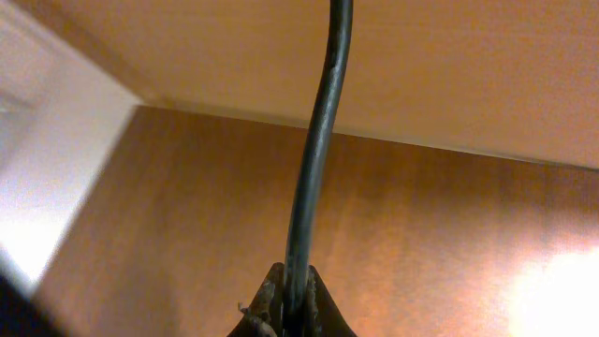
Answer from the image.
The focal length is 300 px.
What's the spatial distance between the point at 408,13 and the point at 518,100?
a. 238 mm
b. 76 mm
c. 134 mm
c
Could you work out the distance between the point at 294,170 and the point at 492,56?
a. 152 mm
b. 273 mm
b
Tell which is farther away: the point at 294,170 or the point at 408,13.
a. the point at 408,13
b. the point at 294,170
b
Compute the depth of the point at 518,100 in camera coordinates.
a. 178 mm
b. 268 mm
b
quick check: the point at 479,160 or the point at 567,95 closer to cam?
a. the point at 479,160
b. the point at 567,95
b
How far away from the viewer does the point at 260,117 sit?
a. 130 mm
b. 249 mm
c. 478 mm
c
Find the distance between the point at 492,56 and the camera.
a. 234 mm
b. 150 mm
a
